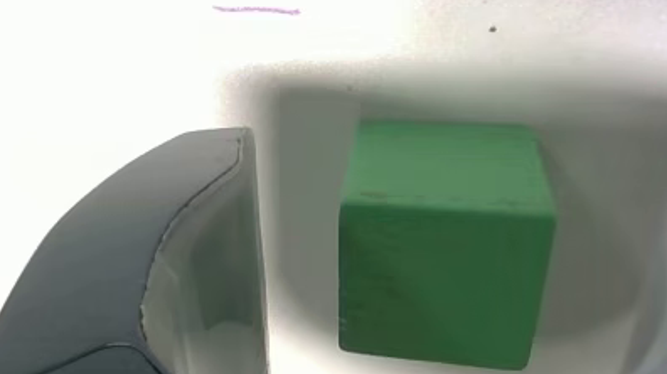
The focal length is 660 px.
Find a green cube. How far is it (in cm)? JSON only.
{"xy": [448, 211], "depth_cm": 12.5}
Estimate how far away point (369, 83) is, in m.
0.156
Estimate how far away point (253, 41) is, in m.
0.158
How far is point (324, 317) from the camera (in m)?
0.196
